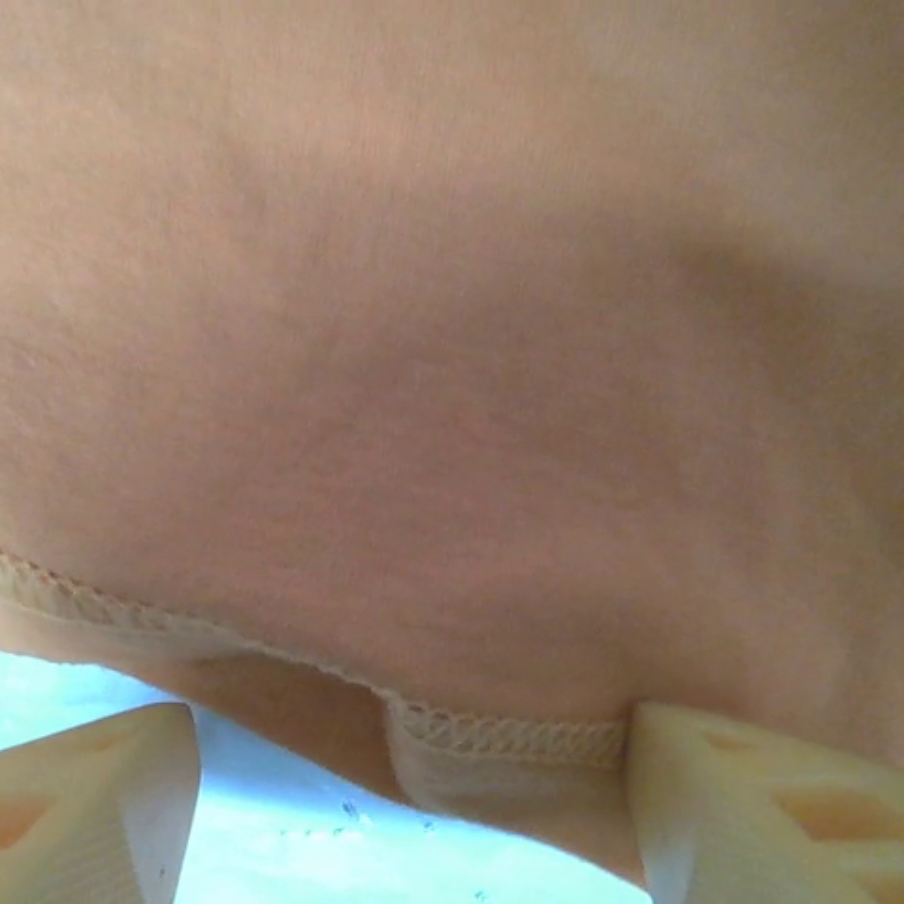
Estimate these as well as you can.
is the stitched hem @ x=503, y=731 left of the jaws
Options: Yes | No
No
